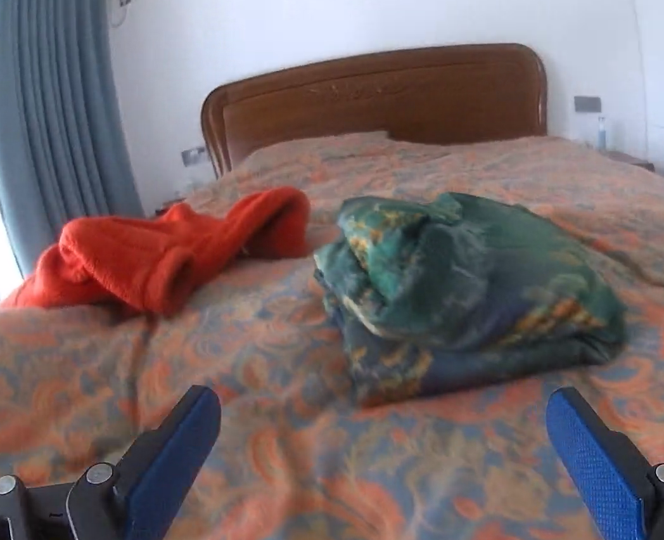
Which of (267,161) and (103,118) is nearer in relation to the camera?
(267,161)

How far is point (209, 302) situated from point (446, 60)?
1680mm

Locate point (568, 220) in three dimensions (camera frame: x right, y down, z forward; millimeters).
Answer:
(358, -78, 510)

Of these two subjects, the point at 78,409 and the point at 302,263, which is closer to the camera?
the point at 78,409

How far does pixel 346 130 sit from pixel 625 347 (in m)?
1.695

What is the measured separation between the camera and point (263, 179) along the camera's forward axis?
4.734ft

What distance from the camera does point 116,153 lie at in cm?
206.8

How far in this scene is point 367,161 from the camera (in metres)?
1.420

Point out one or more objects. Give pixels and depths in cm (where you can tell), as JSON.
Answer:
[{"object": "green printed garment", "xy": [467, 289]}, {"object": "orange knit garment", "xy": [163, 258], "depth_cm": 54.3}]

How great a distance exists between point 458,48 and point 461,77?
15.7cm

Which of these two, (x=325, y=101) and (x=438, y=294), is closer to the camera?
(x=438, y=294)

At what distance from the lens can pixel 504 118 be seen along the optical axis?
165.8 centimetres

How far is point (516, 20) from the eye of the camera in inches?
60.15

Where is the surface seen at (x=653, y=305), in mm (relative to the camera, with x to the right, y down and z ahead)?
(347, 38, 315)

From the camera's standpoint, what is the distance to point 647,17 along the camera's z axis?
124.2 centimetres

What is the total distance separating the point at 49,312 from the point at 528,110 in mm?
1999

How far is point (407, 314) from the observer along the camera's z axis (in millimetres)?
297

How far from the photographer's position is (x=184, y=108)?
2.008 m
